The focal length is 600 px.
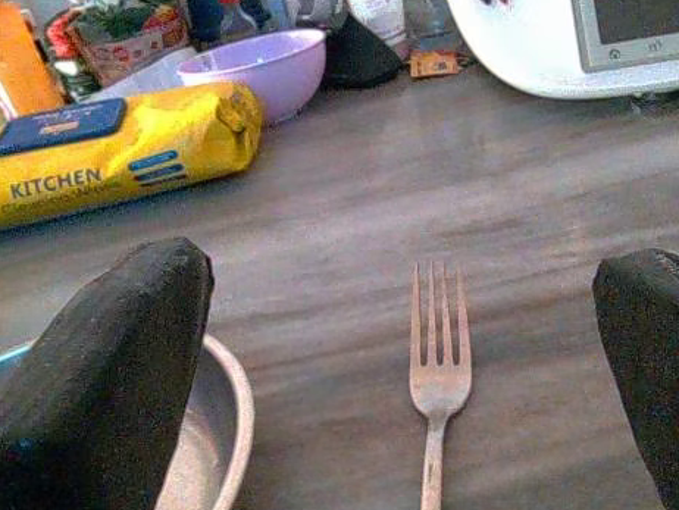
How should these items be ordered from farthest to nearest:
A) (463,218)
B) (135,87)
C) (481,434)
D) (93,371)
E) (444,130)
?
(135,87) → (444,130) → (463,218) → (481,434) → (93,371)

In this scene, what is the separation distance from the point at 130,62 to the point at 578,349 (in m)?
0.502

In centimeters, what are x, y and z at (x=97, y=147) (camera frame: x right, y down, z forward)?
(-16.6, -7.4, 40.9)

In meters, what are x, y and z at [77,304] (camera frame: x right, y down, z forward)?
(-0.033, 0.006, 0.075)

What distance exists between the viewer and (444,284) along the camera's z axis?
0.269 metres

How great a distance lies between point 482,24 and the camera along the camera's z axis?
0.407m

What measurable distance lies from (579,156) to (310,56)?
0.852 feet

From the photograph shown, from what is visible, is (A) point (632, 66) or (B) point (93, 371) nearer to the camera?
(B) point (93, 371)

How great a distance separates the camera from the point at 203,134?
395 millimetres

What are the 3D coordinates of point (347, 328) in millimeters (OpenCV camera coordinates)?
(3, 32, 256)

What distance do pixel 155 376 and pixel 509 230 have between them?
250 millimetres

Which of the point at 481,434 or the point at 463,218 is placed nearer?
the point at 481,434

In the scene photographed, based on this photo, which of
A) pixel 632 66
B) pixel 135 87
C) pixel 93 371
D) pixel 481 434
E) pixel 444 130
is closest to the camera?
pixel 93 371

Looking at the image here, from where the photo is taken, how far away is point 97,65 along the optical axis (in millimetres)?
570

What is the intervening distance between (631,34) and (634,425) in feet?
1.193

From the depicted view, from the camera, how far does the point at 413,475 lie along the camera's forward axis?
0.185 metres

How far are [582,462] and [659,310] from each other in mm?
113

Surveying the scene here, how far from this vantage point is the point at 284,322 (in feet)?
0.887

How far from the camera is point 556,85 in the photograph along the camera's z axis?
38.7 centimetres

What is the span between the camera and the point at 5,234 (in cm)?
44.5

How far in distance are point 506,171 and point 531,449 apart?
211mm

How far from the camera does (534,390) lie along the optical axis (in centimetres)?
20.3
